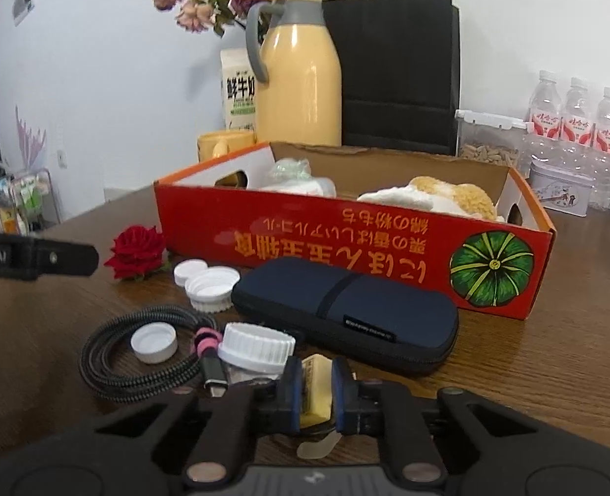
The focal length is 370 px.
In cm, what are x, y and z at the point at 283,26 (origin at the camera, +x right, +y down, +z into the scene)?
(-3.4, -33.7, 48.2)

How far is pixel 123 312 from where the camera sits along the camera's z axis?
25.3 cm

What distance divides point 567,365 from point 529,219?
0.126 meters

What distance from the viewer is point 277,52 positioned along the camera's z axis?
48.7 cm

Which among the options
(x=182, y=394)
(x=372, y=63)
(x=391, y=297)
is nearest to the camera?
(x=182, y=394)

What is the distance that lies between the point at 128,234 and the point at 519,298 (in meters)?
0.322

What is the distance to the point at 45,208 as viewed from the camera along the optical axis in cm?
155.2

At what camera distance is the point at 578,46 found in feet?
1.457

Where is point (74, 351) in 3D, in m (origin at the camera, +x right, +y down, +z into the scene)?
(-0.161, 0.068, 0.211)

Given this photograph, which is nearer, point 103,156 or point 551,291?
point 551,291

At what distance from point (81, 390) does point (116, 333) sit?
0.048 m

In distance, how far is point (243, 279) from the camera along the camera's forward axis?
24.4cm

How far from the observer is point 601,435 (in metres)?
0.130

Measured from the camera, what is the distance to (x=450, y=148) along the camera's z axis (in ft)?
1.824

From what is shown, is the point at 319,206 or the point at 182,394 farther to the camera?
the point at 319,206

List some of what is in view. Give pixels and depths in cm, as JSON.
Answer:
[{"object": "white-capped jar", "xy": [259, 347], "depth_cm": 16.2}]

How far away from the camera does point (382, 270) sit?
25.7cm

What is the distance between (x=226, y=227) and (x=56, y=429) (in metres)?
0.200
